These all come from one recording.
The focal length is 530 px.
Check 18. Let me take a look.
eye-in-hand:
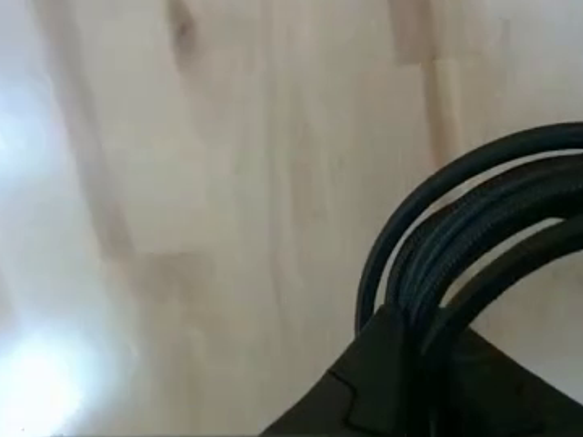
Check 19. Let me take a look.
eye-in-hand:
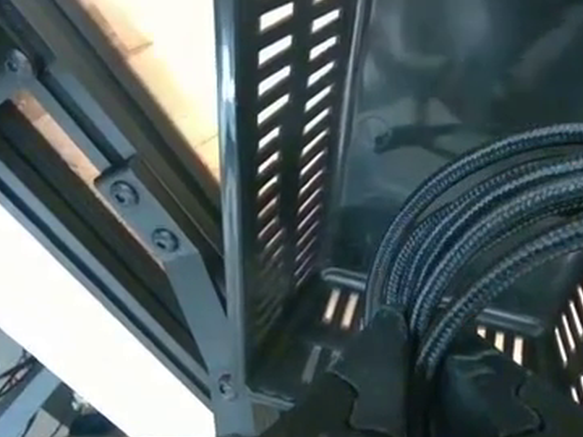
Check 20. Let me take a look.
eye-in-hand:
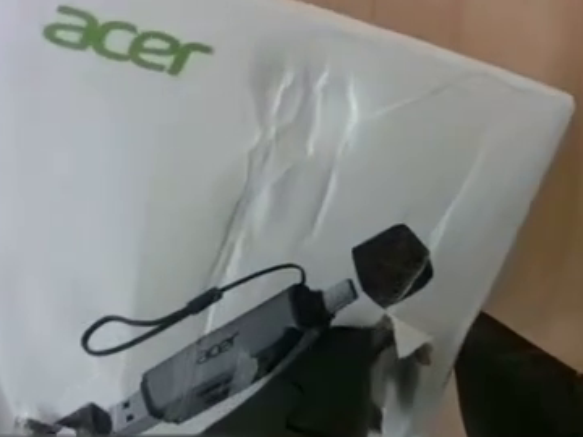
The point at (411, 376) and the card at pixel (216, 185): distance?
roughly 5.2 cm

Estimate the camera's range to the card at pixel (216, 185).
9.7 cm or so.

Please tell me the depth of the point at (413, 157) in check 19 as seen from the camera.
Looks like 17.4 cm.

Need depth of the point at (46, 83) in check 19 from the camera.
Roughly 18.3 cm.

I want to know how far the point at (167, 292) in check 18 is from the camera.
Somewhere near 20.4 cm.

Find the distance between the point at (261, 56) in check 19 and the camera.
It's 12.6 cm away.

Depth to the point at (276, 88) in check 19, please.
About 13.7 cm.

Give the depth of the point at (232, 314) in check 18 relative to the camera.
19.7 cm.

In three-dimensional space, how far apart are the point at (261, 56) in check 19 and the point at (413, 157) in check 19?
Roughly 7.0 cm in a straight line.

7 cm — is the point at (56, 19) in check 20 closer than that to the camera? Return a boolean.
false

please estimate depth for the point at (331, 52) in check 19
15.3 cm from the camera.

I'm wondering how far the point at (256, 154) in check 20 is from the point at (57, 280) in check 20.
About 4.6 cm.

